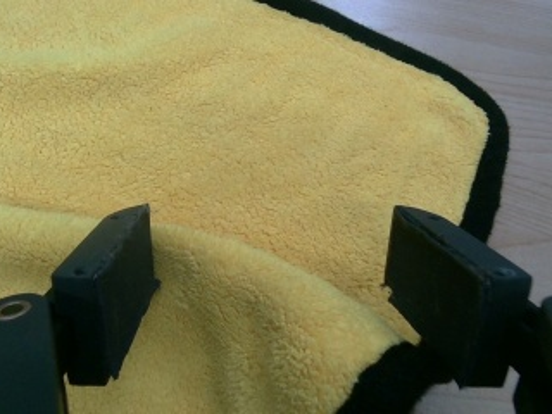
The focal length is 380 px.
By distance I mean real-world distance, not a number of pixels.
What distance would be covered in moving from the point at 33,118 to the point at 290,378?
0.431ft

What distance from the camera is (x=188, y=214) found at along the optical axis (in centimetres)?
12.0

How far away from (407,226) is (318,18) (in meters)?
0.136

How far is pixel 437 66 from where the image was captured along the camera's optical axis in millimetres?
178

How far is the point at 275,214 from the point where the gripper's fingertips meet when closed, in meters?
0.012

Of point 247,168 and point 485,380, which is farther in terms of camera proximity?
point 247,168

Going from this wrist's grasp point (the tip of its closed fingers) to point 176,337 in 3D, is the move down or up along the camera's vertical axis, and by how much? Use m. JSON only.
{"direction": "down", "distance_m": 0.027}

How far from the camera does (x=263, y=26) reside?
0.178 metres

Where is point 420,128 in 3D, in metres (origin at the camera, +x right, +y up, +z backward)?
(0.058, 0.032, -0.158)

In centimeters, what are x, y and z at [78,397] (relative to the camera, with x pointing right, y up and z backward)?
(-4.6, -4.5, -8.3)

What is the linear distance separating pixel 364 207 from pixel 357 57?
83 millimetres

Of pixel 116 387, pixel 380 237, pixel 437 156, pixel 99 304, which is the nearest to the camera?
pixel 99 304

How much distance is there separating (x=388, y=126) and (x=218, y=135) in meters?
0.069

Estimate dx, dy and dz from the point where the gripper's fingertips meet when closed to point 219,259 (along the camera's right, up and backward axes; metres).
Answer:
(-0.012, -0.007, 0.015)

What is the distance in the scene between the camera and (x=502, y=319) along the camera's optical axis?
69 millimetres

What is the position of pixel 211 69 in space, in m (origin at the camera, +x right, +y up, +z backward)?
(-0.029, 0.060, -0.163)

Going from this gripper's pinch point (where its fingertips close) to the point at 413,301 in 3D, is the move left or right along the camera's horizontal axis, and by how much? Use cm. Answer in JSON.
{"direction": "right", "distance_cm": 3.3}

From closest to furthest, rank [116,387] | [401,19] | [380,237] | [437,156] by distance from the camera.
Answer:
[116,387] → [380,237] → [437,156] → [401,19]

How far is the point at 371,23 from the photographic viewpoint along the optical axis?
0.613 ft

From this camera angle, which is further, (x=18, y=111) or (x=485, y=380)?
(x=18, y=111)

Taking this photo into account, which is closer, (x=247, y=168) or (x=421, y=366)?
(x=421, y=366)

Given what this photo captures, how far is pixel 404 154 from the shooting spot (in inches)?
5.86

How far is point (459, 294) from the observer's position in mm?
73

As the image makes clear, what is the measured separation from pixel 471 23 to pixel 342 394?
0.191 m

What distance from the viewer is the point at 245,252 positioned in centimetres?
10.0

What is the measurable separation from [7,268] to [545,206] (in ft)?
0.599

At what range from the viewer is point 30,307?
0.060 meters
